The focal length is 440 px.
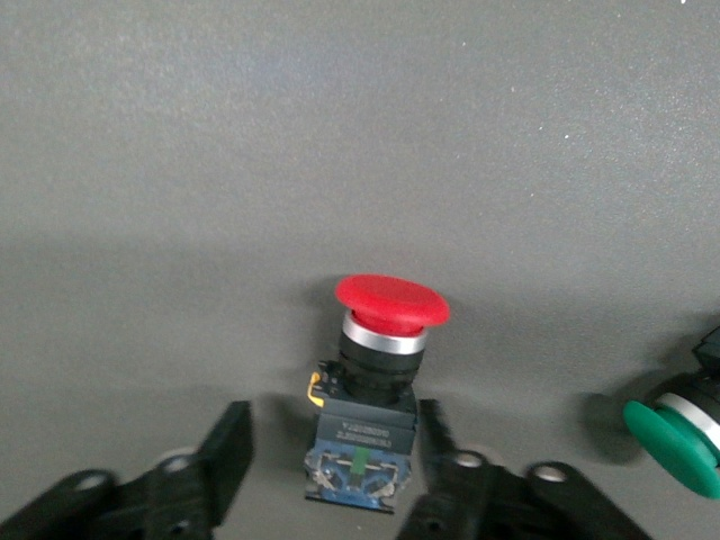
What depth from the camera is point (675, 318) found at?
169 mm

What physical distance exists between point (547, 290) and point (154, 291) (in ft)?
0.490

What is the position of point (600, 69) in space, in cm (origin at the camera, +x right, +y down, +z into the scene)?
(8.4, -7.3, 15.3)

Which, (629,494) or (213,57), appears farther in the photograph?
(629,494)

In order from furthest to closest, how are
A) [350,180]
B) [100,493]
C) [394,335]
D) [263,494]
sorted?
[263,494]
[350,180]
[394,335]
[100,493]

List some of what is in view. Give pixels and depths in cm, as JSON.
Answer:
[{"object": "red button", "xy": [378, 389], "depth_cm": 14.2}, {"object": "green-capped button", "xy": [675, 440], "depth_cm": 14.8}]

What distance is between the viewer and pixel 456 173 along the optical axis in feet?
0.520

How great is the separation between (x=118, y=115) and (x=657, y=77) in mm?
192

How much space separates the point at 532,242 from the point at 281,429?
0.401 feet

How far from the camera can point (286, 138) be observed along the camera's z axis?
156mm

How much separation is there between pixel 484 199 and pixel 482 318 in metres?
0.045

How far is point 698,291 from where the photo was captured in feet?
0.548

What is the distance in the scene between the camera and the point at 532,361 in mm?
171

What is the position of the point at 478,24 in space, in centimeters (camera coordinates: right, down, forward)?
(4.0, -8.7, 15.0)

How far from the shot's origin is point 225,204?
15.9 cm

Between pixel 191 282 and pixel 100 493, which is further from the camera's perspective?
pixel 191 282

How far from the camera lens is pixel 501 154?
157mm

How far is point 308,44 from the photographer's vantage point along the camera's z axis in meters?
0.150
